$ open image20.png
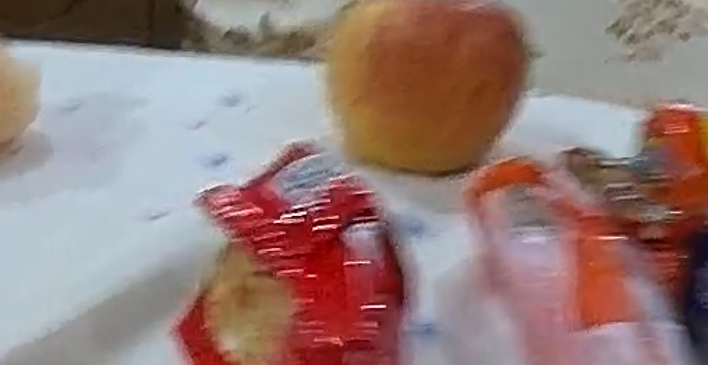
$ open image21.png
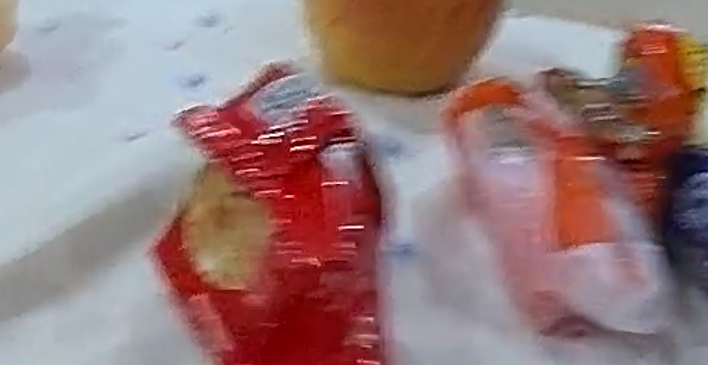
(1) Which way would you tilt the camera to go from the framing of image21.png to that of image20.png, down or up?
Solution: up
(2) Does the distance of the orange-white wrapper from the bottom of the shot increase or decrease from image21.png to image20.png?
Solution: decrease
